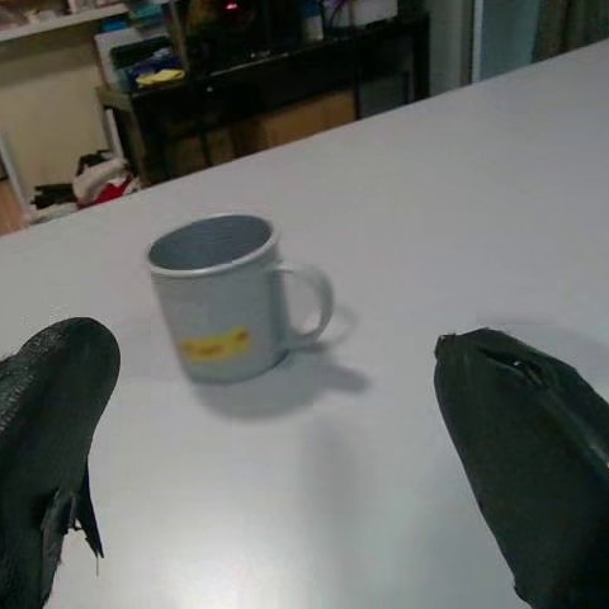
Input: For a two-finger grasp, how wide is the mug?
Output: 9.1 cm
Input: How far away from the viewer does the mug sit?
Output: 28.5 cm
